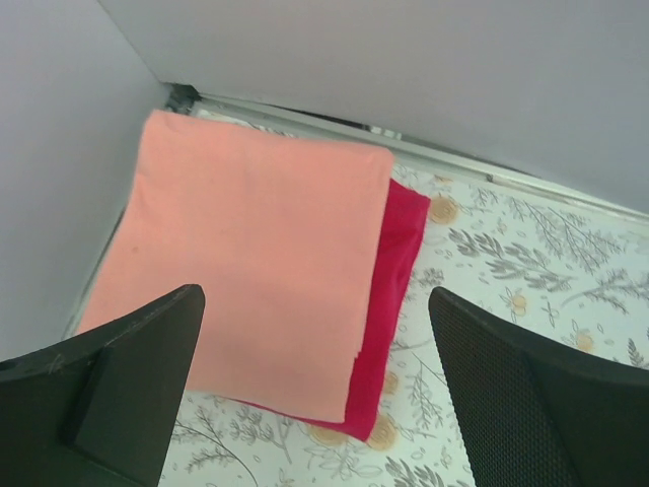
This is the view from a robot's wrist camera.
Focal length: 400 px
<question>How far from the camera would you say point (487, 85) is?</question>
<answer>0.298 m</answer>
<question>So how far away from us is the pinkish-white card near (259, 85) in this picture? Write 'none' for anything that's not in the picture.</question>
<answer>none</answer>
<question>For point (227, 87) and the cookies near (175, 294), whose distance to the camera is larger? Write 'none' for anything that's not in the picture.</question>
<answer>none</answer>
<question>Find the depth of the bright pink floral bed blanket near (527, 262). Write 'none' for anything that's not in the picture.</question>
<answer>none</answer>
